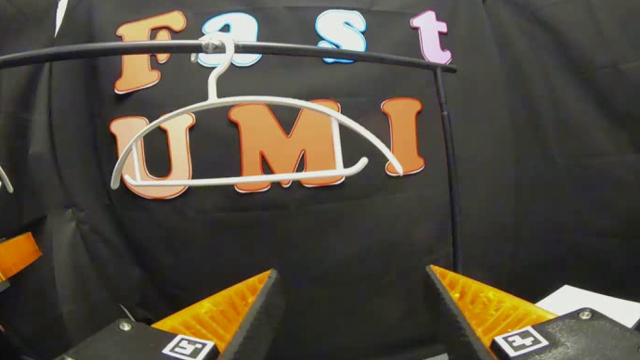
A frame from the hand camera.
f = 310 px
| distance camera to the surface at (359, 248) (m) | 1.020 |
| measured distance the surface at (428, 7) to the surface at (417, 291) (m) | 1.385 |
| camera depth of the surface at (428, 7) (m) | 1.052 |
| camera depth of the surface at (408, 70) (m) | 1.094 |
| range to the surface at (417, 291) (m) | 1.063 |
